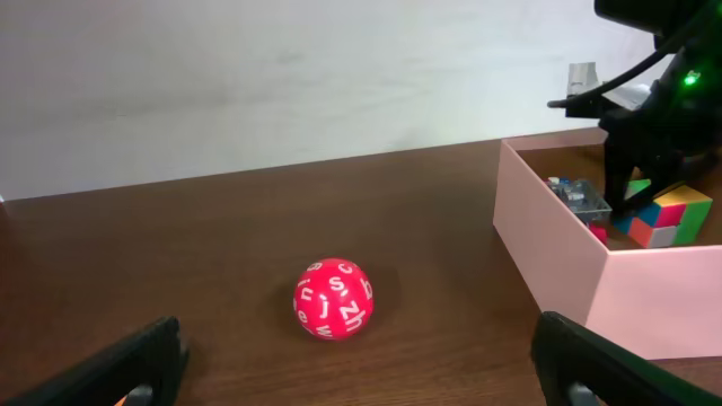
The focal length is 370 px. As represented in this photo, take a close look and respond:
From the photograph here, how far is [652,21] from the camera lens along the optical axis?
0.921ft

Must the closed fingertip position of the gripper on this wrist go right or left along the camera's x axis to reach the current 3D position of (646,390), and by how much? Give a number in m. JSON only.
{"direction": "right", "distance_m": 0.048}

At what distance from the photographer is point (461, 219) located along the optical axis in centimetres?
43.9

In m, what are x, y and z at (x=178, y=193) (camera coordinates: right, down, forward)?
(-0.291, -0.017, 0.577)

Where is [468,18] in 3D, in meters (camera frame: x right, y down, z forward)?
(0.159, -0.278, 0.544)

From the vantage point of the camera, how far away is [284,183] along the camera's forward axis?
0.569 metres

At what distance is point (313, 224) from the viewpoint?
46.1cm

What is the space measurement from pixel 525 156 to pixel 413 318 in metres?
0.201

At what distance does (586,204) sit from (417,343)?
0.183 m

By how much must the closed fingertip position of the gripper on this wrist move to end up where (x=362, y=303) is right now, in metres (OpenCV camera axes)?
(0.001, 0.042, 0.181)

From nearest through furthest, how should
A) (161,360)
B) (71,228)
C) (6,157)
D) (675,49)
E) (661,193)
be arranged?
(161,360) < (675,49) < (661,193) < (71,228) < (6,157)

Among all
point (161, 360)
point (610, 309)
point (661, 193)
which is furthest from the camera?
point (661, 193)

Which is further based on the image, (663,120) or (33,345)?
(33,345)

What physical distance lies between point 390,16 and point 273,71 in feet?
0.631

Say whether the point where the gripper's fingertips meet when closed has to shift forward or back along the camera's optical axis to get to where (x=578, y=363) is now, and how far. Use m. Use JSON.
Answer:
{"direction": "back", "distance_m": 0.019}

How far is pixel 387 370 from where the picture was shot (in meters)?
0.274

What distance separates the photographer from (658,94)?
0.928 feet

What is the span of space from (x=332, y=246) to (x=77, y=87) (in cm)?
46.6

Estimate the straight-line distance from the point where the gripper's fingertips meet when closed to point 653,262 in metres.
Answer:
0.204

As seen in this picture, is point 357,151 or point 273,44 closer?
point 273,44

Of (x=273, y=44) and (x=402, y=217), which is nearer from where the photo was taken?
(x=402, y=217)

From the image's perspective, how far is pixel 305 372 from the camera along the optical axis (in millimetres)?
279

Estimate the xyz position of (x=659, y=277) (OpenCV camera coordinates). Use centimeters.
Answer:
(17.7, 4.4, 21.6)

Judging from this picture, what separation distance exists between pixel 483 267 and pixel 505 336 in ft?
0.275

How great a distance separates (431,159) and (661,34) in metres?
0.343

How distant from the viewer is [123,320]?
13.58 inches

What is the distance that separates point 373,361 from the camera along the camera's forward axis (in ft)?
0.927
